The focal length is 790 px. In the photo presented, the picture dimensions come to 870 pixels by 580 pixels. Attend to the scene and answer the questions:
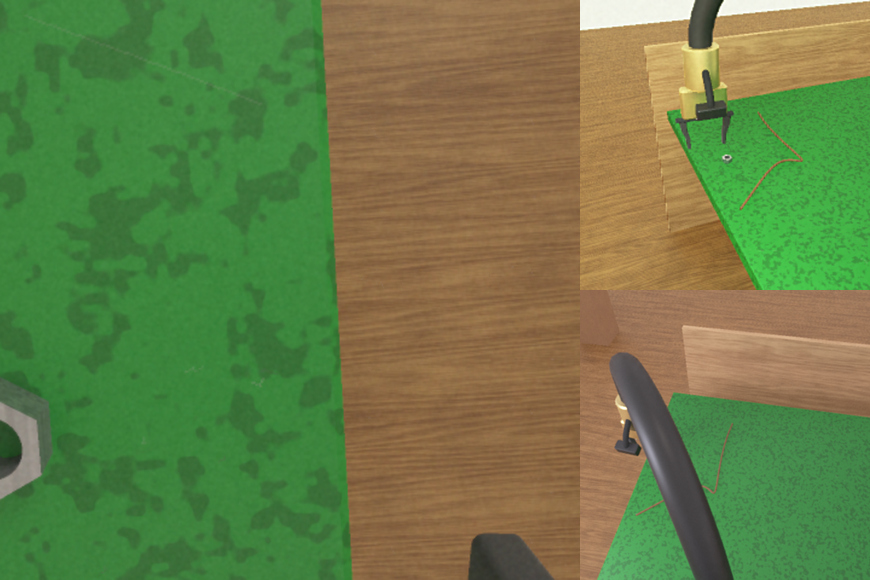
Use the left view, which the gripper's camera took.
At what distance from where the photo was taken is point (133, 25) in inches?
5.45

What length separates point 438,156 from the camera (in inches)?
32.24

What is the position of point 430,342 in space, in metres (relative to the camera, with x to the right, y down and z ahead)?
(0.151, 0.057, 0.863)

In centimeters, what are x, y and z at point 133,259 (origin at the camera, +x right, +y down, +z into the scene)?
(-3.0, -0.6, 14.8)

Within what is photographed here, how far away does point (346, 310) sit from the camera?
2.783 ft

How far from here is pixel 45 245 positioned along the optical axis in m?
0.146

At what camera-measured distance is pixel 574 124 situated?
32.36 inches

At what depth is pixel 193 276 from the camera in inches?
5.89

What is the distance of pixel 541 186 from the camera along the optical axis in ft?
2.736

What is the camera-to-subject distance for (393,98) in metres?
0.802

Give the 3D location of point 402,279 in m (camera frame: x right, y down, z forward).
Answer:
(0.118, -0.012, 0.845)

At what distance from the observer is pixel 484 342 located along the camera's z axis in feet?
2.847
